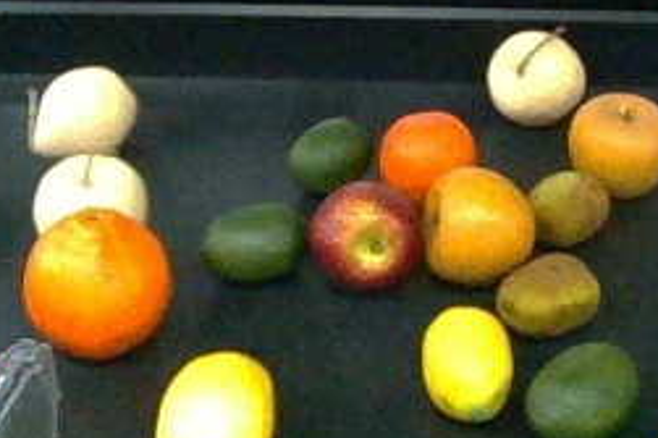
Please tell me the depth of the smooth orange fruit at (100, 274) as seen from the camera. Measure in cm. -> About 67.5 cm.
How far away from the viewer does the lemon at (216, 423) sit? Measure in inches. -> About 23.6 in.
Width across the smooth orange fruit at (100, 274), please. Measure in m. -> About 0.096 m.
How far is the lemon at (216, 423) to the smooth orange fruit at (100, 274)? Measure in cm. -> About 13.8 cm.
